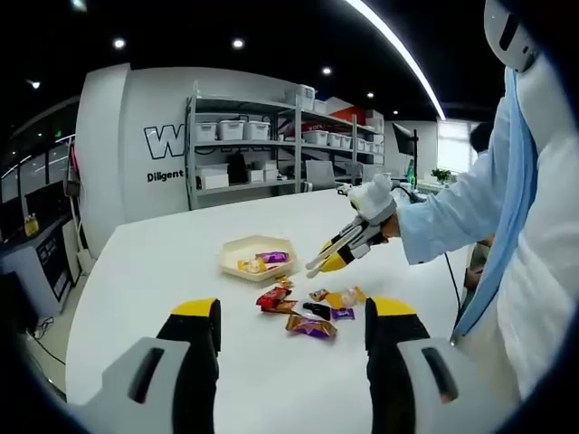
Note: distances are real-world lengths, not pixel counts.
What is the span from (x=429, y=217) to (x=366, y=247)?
140 millimetres

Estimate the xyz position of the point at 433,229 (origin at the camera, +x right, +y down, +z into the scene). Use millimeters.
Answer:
(266, 23, 291)

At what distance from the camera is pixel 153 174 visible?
2.034 m

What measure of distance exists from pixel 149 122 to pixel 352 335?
298.6cm

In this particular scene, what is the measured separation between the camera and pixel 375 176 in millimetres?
309

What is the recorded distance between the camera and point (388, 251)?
54.7cm

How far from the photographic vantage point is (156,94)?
5.778 ft

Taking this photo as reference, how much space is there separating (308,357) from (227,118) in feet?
9.935

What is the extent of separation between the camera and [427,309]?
0.945ft

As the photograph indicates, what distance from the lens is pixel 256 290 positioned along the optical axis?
38.6 cm

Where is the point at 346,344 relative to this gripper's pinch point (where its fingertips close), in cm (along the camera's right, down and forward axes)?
(8.7, 15.2, 12.4)

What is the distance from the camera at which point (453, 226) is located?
10.41 inches

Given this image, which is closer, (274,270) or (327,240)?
(274,270)

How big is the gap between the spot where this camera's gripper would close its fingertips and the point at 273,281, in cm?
31.4

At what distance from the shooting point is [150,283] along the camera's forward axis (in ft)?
1.174

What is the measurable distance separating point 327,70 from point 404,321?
4.142 metres

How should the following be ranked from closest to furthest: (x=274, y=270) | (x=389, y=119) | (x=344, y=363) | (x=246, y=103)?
(x=344, y=363), (x=274, y=270), (x=246, y=103), (x=389, y=119)

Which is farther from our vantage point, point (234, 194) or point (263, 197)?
point (263, 197)

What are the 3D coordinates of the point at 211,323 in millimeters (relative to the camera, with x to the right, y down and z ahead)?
(-42, 54, 80)

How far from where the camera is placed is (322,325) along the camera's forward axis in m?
0.267

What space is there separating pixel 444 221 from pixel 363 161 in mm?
4571

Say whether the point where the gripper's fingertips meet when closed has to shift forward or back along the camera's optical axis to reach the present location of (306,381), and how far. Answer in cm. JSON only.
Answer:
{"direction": "forward", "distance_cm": 6.3}

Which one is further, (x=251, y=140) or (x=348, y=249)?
(x=251, y=140)

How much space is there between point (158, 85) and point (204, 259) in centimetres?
289.0

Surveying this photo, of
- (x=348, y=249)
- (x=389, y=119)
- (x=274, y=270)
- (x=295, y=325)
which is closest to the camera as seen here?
(x=295, y=325)

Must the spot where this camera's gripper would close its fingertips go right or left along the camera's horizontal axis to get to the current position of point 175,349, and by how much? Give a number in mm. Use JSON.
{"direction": "left", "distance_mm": 43}

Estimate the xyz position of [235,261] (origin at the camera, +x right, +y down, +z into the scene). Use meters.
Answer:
(-0.155, 0.120, 0.491)
